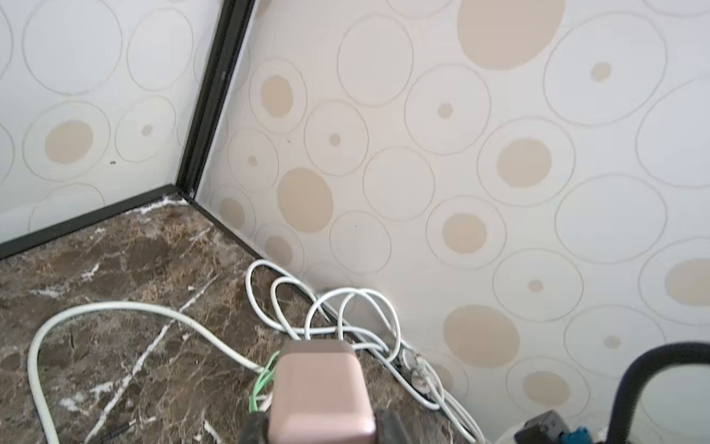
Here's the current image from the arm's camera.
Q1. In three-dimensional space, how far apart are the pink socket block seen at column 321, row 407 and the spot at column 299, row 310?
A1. 46.8cm.

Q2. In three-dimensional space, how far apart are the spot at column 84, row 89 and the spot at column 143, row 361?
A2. 29.6cm.

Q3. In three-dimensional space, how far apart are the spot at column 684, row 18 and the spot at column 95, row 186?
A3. 69.8cm.

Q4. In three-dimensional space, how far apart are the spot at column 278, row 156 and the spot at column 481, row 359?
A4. 43.7cm.

